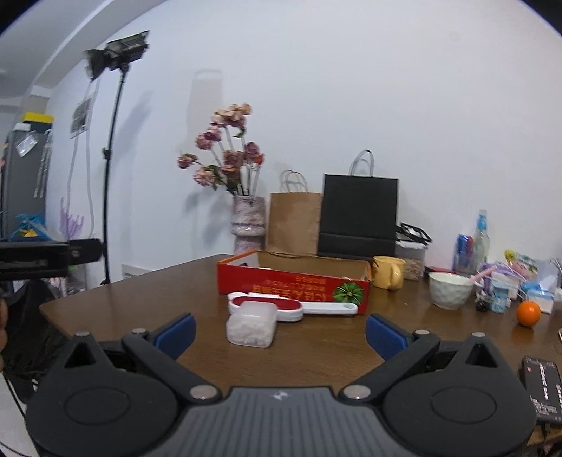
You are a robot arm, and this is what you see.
**Question:** What's the camera depth reading for the box seen at (x=293, y=281) (centimeters)? Number only.
**Answer:** 51.6

**Question:** What is the true 3D distance from the surface at (x=434, y=282) to the table seen at (x=147, y=299) (centimeters)? Number only.
**Answer:** 63.5

**Question:** What's the depth to the surface at (x=285, y=237) (centimeters)? Number only.
**Answer:** 94.3

**Question:** What's the depth to the tub seen at (x=251, y=324) (centimeters)? Number only.
**Answer:** 35.4

**Question:** Estimate depth: the table seen at (x=147, y=299). (Unit: centimeters) Number only.
**Answer:** 49.4

